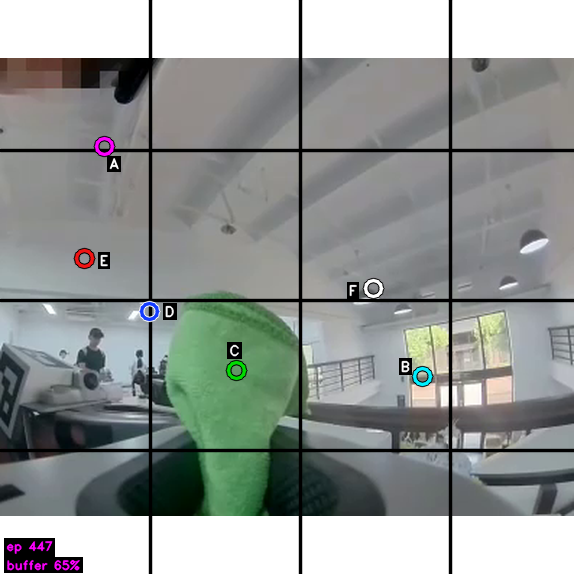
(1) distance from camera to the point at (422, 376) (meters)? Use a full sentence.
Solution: From the viewpoint of this photo, the point at (422, 376) is 5.62 meters away.
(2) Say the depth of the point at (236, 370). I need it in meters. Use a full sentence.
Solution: In this image, the depth of the point at (236, 370) is roughly 0.08 meters.
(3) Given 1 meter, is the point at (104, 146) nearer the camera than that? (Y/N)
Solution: N.
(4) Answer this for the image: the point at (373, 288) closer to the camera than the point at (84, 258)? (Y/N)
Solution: N.
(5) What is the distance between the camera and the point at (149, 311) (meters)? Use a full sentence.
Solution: The distance from the camera to the point at (149, 311) is 4.15 meters.
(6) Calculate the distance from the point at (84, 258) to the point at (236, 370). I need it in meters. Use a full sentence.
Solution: The straight-line distance between the point at (84, 258) and the point at (236, 370) is 3.51 meters.
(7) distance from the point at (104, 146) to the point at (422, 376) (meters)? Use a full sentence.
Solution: The actual distance between the point at (104, 146) and the point at (422, 376) is close to 8.01 meters.
